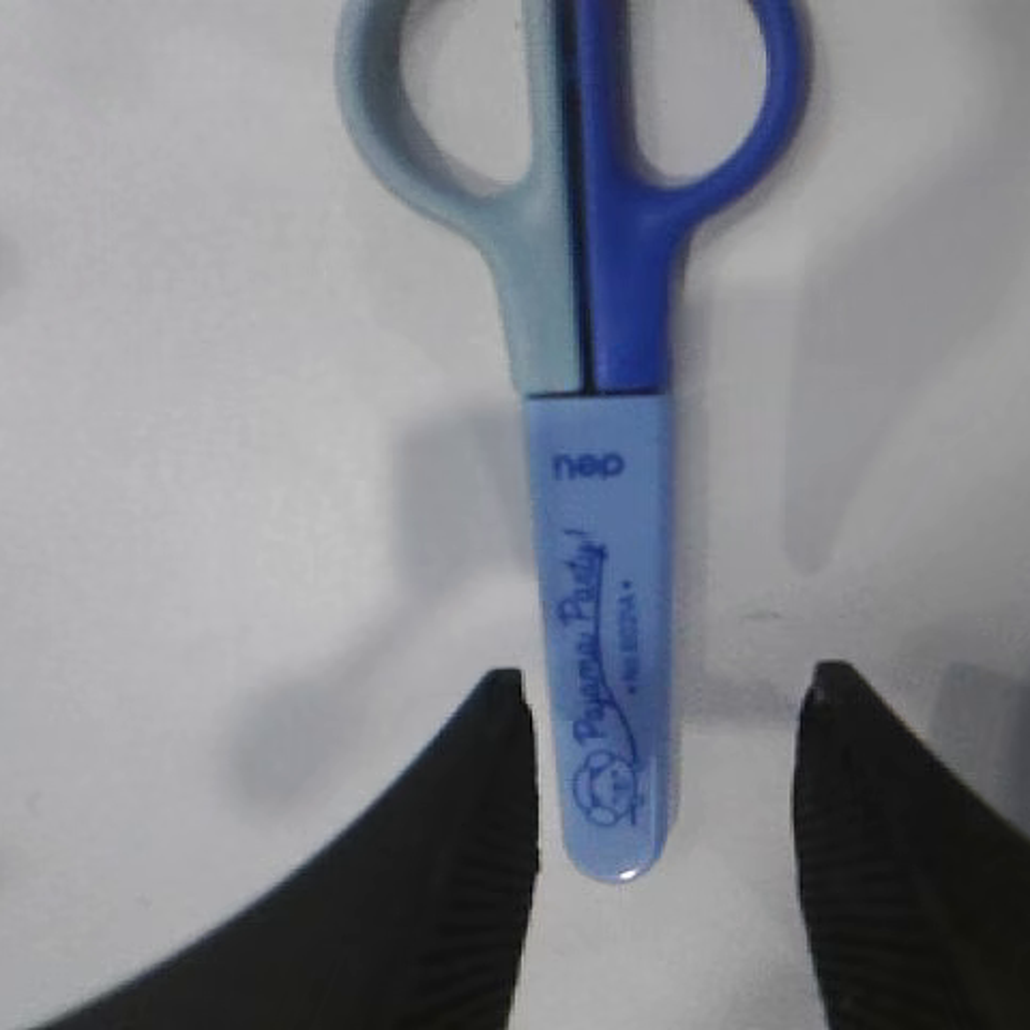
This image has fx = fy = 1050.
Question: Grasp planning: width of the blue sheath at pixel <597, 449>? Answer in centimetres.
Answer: 1.6

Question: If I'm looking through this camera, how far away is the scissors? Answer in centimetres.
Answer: 12.9

